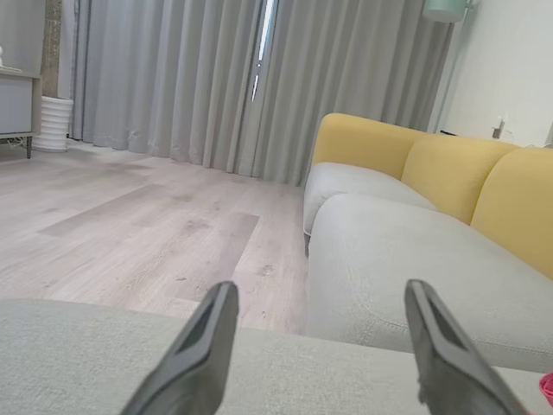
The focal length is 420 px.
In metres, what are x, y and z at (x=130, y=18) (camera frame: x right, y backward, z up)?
(-1.141, -3.611, 1.474)

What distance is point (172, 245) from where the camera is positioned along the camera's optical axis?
171.6cm

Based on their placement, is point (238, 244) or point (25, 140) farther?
point (25, 140)

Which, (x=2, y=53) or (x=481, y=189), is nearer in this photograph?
(x=481, y=189)

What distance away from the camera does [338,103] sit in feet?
11.878

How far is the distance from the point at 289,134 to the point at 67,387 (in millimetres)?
3485

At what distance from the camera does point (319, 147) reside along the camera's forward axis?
2.937 m

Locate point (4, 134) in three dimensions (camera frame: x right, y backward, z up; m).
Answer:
(-1.480, -2.483, 0.392)

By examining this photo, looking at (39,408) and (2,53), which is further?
(2,53)

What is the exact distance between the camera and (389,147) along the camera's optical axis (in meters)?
2.777

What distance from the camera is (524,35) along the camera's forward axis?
2.202m

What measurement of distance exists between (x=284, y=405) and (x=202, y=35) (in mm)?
3677

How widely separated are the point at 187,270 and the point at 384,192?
2.952 ft

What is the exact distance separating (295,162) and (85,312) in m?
3.359

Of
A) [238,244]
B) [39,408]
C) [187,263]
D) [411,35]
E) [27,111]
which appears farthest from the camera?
[411,35]

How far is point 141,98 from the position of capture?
12.186 feet

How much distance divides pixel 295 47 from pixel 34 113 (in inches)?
77.02

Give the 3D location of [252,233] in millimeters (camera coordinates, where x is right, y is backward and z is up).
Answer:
(-115, -2097, -128)

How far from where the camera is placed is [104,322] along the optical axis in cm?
41.3

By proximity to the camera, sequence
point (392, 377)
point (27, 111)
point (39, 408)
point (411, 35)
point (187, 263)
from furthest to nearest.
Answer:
point (411, 35) → point (27, 111) → point (187, 263) → point (392, 377) → point (39, 408)

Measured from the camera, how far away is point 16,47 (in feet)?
9.760

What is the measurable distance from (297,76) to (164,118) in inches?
45.64

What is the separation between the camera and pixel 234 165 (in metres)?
3.774
